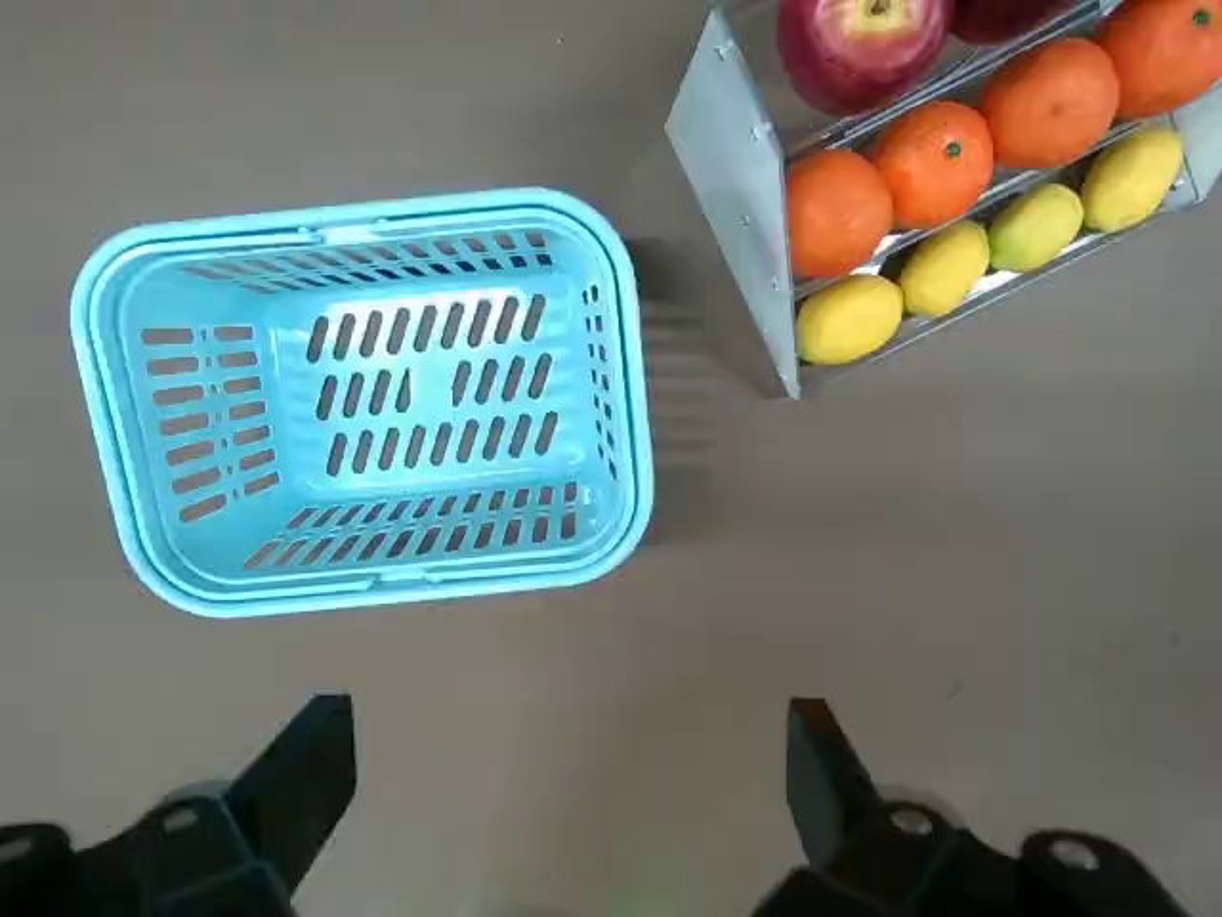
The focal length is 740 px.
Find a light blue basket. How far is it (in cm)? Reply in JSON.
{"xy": [367, 402], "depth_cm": 60.6}
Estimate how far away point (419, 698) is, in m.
0.656
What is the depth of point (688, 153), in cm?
54.4
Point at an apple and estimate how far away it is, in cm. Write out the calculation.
Pixel: (850, 52)
Opposite edges: (781, 57), (934, 57)
Size in pixels = 934 - 781 = 153 px
True size: about 6.9 cm
Depth = focal length * true size / size in pixels = 740 * 6.9 / 153 = 33.4 cm
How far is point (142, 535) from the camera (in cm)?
44.1
